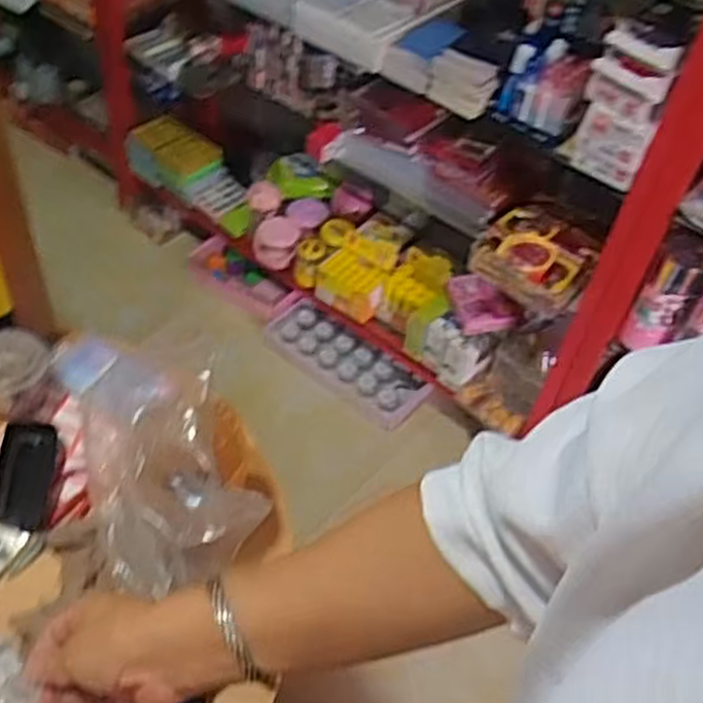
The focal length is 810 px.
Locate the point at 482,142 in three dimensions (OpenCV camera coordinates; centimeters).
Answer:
(21.2, -34.6, 136.1)

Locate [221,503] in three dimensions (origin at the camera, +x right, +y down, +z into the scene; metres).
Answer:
(-0.094, 0.109, 0.580)

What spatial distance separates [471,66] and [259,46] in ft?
1.754

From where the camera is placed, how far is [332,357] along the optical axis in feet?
5.548

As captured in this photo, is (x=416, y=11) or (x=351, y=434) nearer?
(x=416, y=11)

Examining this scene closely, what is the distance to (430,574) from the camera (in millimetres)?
415

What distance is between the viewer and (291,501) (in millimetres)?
1584

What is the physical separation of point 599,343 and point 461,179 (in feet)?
1.123

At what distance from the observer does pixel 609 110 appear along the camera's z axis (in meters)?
1.049

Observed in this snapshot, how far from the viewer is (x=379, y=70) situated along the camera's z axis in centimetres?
129.0

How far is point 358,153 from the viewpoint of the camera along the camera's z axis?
4.768 ft

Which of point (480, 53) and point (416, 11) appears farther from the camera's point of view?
point (416, 11)

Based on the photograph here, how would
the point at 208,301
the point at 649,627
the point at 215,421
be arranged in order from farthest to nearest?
1. the point at 208,301
2. the point at 215,421
3. the point at 649,627

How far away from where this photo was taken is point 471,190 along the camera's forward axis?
1.356 meters

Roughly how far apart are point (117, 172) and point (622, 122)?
1.385 m

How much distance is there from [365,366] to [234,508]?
1122 mm

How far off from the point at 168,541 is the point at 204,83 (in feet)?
4.285

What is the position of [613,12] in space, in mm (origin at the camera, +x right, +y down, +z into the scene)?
(345, -451, 1110)

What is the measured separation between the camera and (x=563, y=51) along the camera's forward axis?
3.762ft

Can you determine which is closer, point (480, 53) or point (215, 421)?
point (215, 421)

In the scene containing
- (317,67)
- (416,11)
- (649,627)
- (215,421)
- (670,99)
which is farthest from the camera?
(317,67)

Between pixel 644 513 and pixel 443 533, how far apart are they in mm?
134

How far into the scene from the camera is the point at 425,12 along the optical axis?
130.2 centimetres
